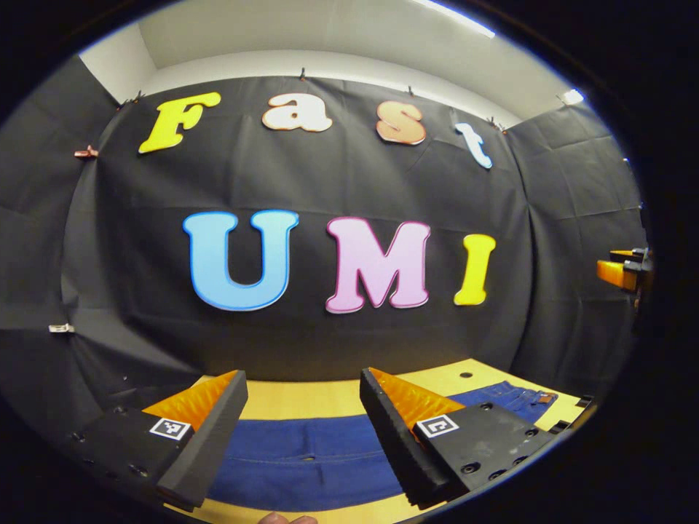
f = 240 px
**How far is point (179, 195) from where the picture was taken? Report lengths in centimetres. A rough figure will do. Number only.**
52

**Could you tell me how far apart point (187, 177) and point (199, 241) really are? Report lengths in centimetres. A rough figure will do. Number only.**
23

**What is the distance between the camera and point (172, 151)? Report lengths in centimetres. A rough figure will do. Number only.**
51

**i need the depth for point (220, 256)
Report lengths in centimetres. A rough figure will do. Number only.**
56

